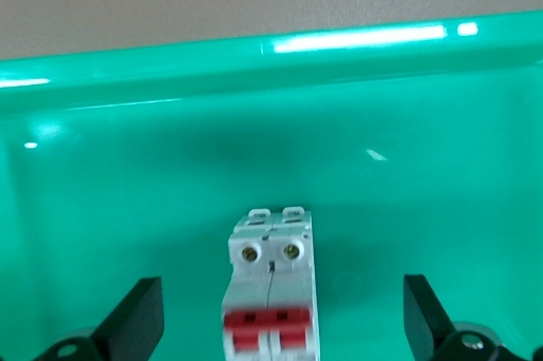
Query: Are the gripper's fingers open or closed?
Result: The gripper's fingers are open, with a wide gap between them.
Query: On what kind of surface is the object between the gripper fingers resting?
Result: A glossy green tray.
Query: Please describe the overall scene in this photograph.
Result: A white circuit breaker with a red switch lies in a shiny green tray, near the bottom centre of the view. Two black gripper fingers are visible at the lower left and lower right, on either side of it. Bright reflections appear on the tray, and a greyish surface is visible beyond its far edge.
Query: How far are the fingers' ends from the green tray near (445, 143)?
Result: Approximately 107 mm.
